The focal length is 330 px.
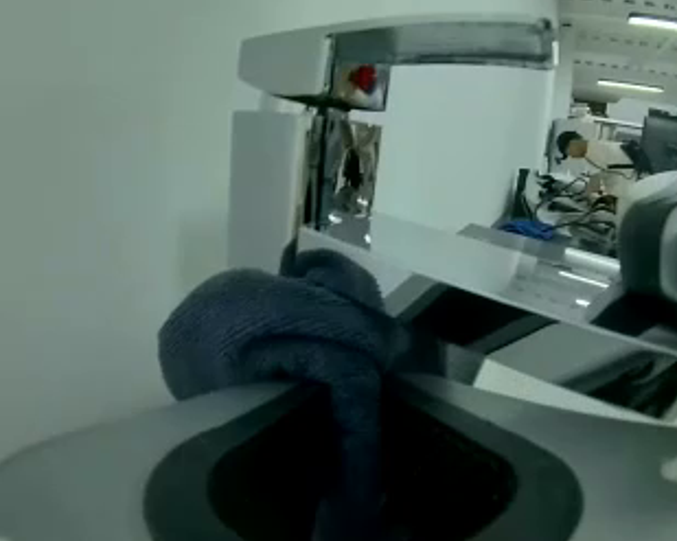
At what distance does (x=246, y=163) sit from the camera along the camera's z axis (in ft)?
0.329

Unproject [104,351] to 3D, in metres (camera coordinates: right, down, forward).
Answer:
(-0.105, 0.040, 0.133)

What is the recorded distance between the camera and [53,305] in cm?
10.9

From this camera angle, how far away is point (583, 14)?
2.183 meters

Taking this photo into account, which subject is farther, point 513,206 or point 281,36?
point 513,206

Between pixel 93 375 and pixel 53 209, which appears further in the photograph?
pixel 93 375

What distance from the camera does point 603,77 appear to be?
10.614ft

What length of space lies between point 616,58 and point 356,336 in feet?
16.991

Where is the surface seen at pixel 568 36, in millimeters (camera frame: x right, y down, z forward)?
(2733, -2656, 2781)

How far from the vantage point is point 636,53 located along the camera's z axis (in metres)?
2.607

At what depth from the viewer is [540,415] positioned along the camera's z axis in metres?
0.077

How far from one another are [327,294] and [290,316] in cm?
1.3

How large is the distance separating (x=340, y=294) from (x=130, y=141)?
0.104 meters

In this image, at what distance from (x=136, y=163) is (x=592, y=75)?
535.0 centimetres

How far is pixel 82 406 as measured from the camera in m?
0.130

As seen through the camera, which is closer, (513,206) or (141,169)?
(141,169)

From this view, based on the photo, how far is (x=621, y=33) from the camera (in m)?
2.402

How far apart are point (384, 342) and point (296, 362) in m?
0.028

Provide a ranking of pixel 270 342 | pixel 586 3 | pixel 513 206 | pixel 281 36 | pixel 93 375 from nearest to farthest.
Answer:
pixel 281 36 < pixel 270 342 < pixel 93 375 < pixel 513 206 < pixel 586 3

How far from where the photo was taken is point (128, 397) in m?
0.150

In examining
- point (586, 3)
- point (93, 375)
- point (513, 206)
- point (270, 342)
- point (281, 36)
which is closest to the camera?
point (281, 36)

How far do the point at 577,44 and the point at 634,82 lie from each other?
3.894 feet

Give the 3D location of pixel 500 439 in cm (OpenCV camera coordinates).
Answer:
(3.8, 4.1, 7.2)
